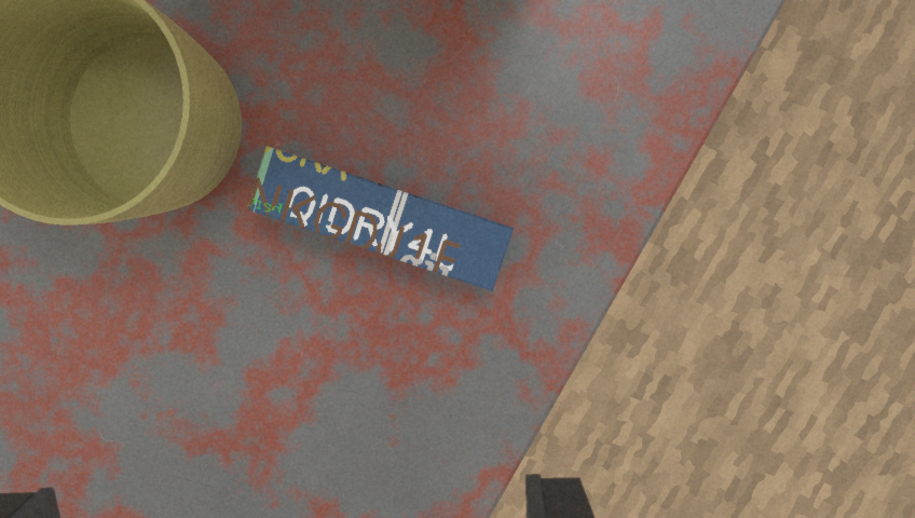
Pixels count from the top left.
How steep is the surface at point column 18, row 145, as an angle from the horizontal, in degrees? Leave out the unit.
86
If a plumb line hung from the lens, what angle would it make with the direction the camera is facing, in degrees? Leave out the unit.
4
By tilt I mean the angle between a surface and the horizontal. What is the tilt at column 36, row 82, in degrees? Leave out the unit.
85
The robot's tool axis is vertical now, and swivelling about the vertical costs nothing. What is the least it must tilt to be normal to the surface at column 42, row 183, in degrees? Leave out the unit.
86
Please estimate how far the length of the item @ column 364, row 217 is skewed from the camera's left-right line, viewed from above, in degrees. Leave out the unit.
18
